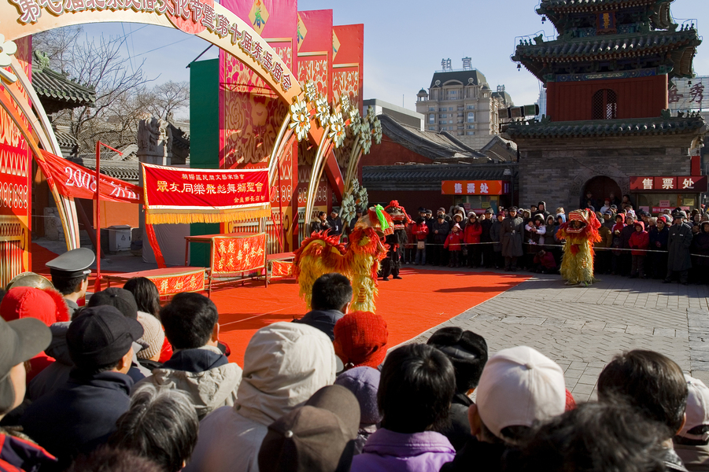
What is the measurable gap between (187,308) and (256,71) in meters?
8.71

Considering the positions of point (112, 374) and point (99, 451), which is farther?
point (112, 374)

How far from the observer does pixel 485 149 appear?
3425 centimetres

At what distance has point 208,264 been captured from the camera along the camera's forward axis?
1240 cm

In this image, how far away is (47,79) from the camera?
13837 mm

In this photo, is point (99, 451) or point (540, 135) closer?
point (99, 451)

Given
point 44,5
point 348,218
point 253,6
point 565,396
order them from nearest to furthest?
point 565,396
point 44,5
point 253,6
point 348,218

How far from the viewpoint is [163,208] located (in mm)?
9240

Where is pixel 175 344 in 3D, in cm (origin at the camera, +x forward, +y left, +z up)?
(307, 92, -55)

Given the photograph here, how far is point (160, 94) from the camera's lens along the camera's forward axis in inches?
1197

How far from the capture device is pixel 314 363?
2250 mm

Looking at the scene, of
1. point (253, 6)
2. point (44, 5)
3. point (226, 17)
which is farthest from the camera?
point (253, 6)

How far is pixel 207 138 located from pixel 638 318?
27.8ft

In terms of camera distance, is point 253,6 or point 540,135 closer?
point 253,6

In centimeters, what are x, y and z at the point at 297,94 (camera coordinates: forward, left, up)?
(1233, 119, 294)

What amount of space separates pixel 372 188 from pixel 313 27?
9557mm

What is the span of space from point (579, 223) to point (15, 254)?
9313 millimetres

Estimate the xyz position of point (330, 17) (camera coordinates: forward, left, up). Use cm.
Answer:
(1422, 58, 522)

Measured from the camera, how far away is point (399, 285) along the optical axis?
38.3ft

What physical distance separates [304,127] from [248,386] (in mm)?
10826

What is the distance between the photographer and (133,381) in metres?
2.94

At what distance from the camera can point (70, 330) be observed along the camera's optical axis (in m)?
2.55

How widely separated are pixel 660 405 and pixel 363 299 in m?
5.62
